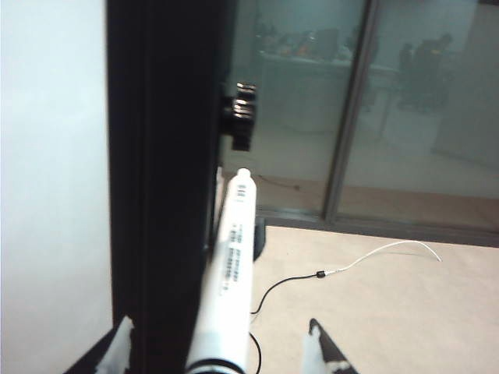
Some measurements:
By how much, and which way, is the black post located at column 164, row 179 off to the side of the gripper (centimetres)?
1.9 centimetres left.
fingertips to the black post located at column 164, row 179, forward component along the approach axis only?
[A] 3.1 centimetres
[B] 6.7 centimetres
[A]
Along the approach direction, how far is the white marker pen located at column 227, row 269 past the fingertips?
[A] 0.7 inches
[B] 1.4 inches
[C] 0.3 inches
[A]
